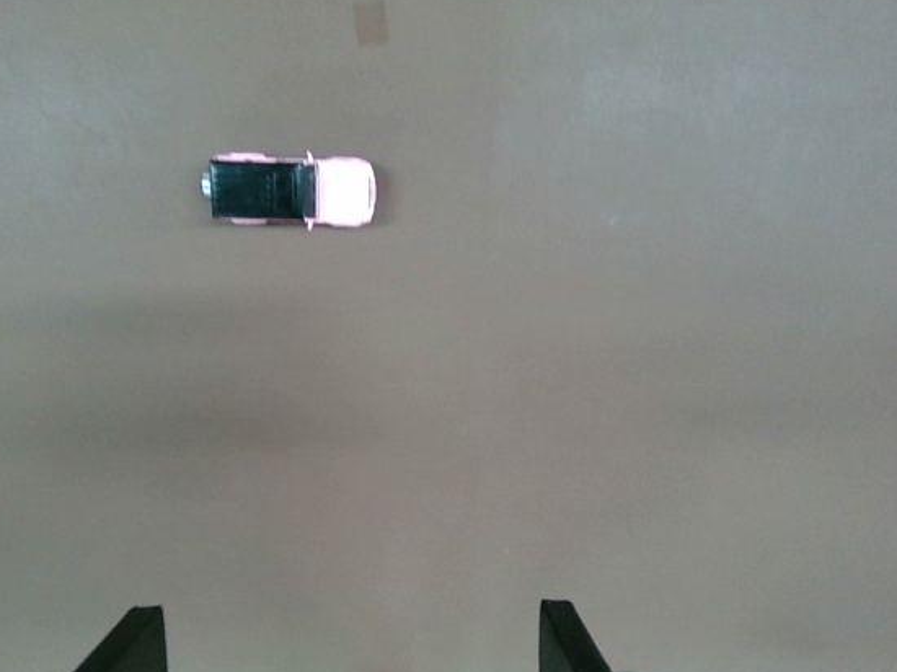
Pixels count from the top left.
**To aim at the pink jeep toy at (x=291, y=191), where should the TCP go, across and up or down?**
Slide 7.2 centimeters to the left and 17.5 centimeters up.

**Distance from the jaw tips to the pink jeep toy at (x=291, y=191) along the approach axis?**
About 34.0 centimeters, forward only.

